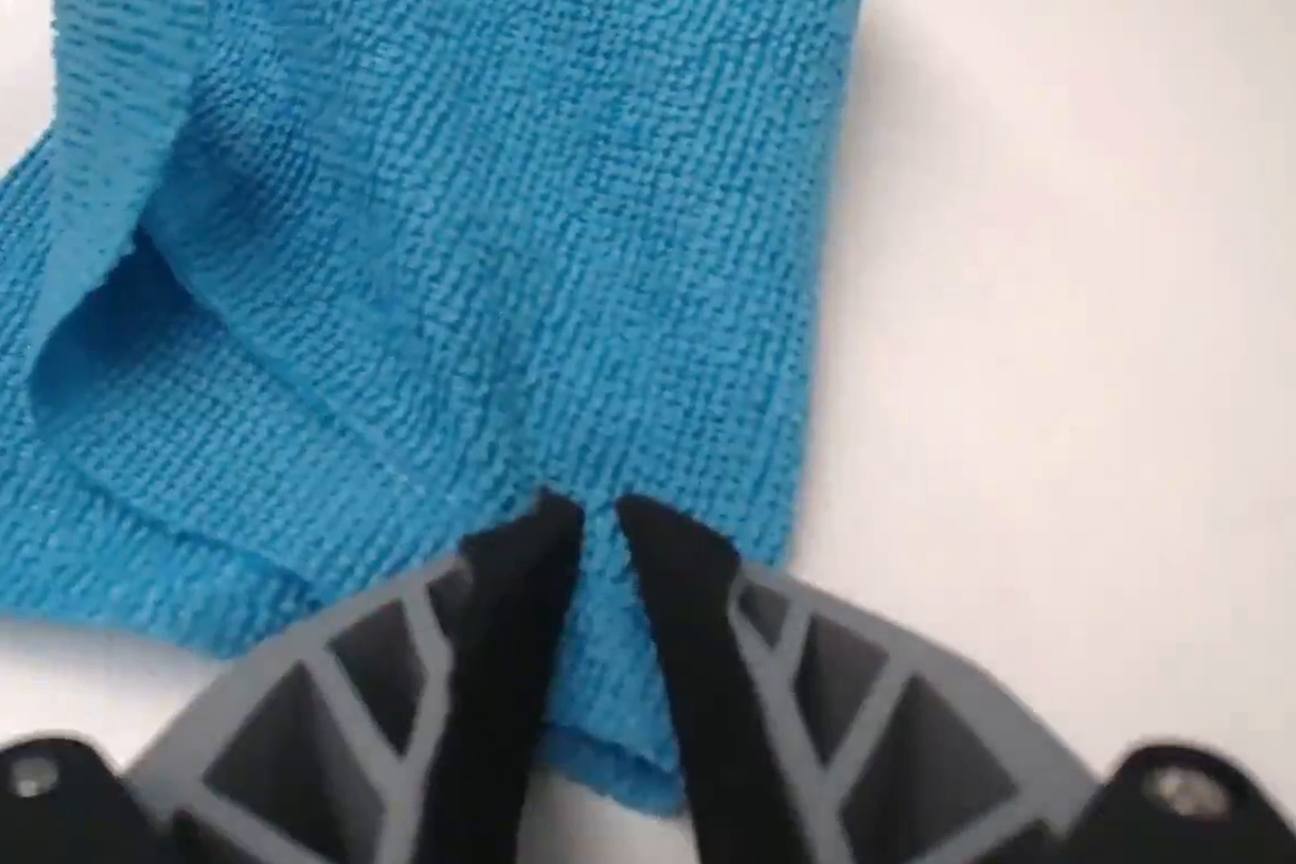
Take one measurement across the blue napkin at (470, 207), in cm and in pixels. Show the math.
Actual span ≈ 9.7 cm
Edge pixels: (55, 91), (814, 304)
Span in the image = √((814 - 55)² + (304 - 91)²) = 788 px
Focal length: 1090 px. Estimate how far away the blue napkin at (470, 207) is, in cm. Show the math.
Depth = focal length · actual span / span in the image = 1090 · 9.7 / 788 = 13.4 cm
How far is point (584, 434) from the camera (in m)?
0.13
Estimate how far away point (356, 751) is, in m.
0.08
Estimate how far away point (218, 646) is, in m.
0.11
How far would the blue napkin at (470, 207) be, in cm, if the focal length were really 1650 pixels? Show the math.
Depth = focal length · actual span / span in the image = 1650 · 9.7 / 788 = 20.3 cm
